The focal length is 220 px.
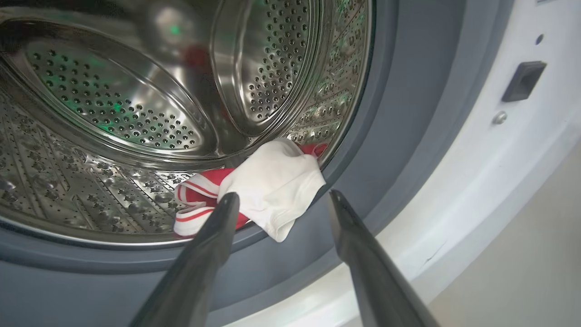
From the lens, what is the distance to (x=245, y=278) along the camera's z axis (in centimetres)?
17.7

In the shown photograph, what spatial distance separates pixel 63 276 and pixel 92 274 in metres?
0.019

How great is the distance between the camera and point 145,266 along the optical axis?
186mm

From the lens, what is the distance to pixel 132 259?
7.32 inches

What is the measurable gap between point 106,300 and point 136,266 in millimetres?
31

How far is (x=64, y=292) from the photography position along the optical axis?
15.3 cm

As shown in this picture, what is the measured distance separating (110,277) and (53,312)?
3.9 cm

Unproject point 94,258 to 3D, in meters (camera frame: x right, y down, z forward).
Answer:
(-0.164, 0.068, 0.177)

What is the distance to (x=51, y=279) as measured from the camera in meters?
0.155

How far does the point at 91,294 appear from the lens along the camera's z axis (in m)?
0.159

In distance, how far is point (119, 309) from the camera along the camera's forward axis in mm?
157

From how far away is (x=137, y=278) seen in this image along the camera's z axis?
7.01 inches

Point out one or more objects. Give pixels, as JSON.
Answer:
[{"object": "red striped garment", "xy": [199, 192]}, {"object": "grey gasket", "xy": [399, 114]}]

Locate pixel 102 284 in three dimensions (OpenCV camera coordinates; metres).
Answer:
(-0.148, 0.085, 0.167)
